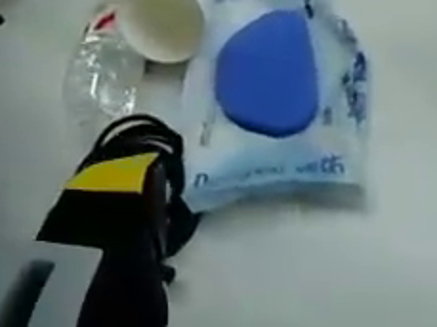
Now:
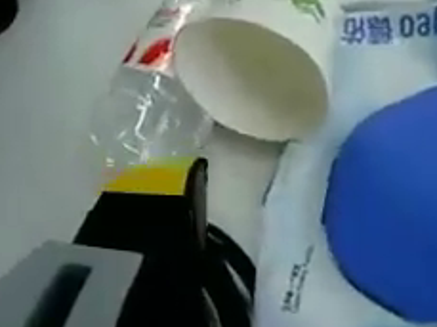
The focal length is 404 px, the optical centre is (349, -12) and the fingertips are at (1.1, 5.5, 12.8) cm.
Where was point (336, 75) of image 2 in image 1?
[211, 20]
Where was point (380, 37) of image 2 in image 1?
out of view
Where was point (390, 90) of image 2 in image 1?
[243, 20]
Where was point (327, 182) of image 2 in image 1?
[214, 75]
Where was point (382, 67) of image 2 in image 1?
[237, 10]
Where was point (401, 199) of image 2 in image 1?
[257, 72]
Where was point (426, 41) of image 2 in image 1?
out of view
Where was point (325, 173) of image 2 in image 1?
[213, 71]
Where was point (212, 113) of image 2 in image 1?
[144, 53]
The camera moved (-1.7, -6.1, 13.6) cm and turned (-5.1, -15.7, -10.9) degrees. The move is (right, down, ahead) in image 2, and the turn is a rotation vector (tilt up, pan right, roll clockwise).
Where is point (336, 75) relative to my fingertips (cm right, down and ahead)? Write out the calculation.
In image 1: (211, 20)
Lens distortion: small
Corrected for the turn = (211, 20) rotated by (5.1, 15.7, 10.9) degrees = (326, -32)
Disparity in y = -32 - 75 = -107 px
Pixels from centre = -32 - (-12) = -20 px
Depth = (focal length · move down - pixels from centre · move ahead) / disparity = (404 · (-6.1) - (-20) · 13.6) / (-107) = (-2464.4 - (-272)) / (-107) = -2192.4 / (-107) = 20.5 cm
Right of the camera = (x - centre x) · depth / focal length = (336 - 349) · 20.5 / 404 = -0.7 cm
Down from the camera = (y - centre y) · depth / focal length = (75 - (-12)) · 20.5 / 404 = 4.4 cm
From the fingertips = (right, down, depth) - fingertips = (-0.7, 4.4, 20.5) - (1.1, 5.5, 12.8) = (-1.8, -1.1, 7.7) cm
Is that point where the fingertips would close? no
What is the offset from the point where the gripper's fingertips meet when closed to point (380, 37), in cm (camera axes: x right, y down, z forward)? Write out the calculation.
In image 1: out of view, so can't triangulate
Depth ≈ 22.0 cm
Right of the camera = (x - centre x) · depth / focal length = (380 - 349) · 22.0 / 404 = 1.7 cm
Down from the camera = (y - centre y) · depth / focal length = (37 - (-12)) · 22.0 / 404 = 2.7 cm
From the fingertips = (right, down, depth) - fingertips = (1.7, 2.7, 22.0) - (1.1, 5.5, 12.8) = (0.6, -2.8, 9.2) cm
Is that point where the fingertips would close? no
